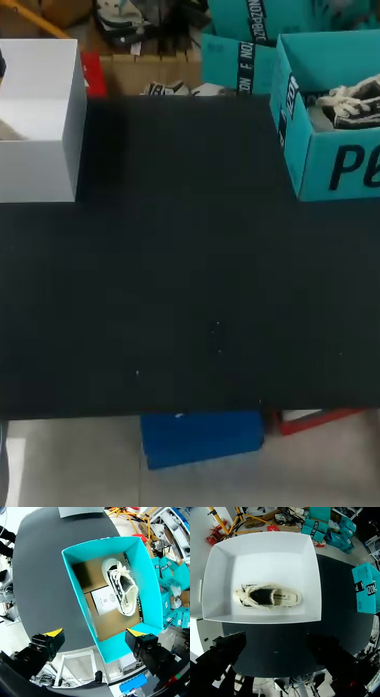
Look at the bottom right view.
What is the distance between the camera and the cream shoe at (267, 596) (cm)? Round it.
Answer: 27 centimetres
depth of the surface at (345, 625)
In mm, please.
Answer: 386 millimetres
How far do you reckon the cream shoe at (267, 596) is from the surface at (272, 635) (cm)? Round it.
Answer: 17 centimetres
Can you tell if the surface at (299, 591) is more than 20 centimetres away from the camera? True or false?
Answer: true
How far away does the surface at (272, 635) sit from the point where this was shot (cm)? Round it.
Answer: 34 centimetres
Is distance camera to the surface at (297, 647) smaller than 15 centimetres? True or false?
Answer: false
